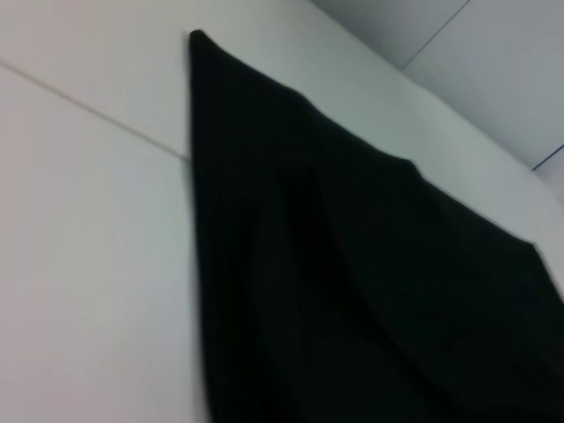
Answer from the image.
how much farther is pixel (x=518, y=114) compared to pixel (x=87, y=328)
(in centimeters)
86.4 cm
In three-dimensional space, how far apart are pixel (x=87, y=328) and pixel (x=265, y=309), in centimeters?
9.6 cm
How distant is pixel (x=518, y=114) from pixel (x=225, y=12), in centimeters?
73.4 cm
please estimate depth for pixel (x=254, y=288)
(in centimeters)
28.6 cm
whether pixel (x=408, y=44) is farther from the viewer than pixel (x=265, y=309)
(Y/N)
Y
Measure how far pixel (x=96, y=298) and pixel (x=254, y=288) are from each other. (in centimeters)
8.9 cm
